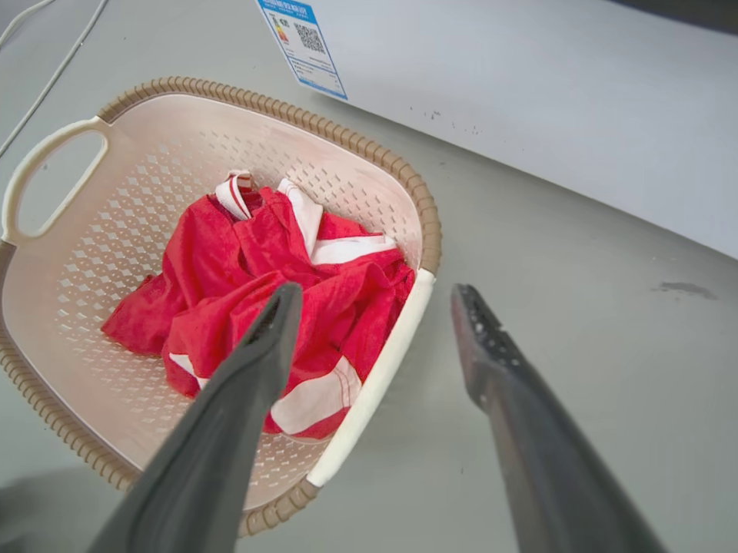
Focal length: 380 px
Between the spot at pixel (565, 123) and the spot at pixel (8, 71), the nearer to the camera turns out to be the spot at pixel (565, 123).
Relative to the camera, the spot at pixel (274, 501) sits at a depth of 21.5 centimeters.
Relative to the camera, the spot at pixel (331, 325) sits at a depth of 30.6 centimeters.
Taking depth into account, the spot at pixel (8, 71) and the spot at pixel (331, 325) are 77.1 centimeters apart.
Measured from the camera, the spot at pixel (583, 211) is 35.0 centimeters away.
